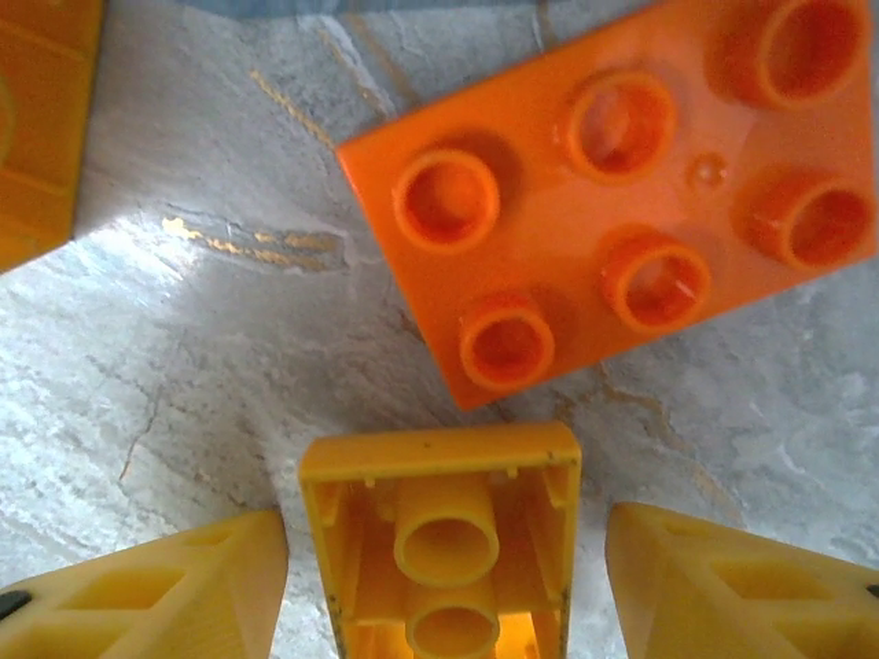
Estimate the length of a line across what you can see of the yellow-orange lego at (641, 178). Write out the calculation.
Actual span ≈ 2.9 cm
Opposite edges: (586, 35), (696, 321)
Apparent span = sqrt((696 - 586)^2 + (321 - 35)^2) = 306 px
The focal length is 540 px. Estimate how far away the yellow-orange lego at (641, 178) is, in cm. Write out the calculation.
Distance = focal length * actual span / apparent span = 540 * 2.9 / 306 = 5.1 cm
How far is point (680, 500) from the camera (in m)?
0.094
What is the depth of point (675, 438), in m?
0.088
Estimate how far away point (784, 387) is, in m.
0.085
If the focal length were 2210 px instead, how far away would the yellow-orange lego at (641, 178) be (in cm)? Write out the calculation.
Distance = focal length * actual span / apparent span = 2210 * 2.9 / 306 = 20.9 cm
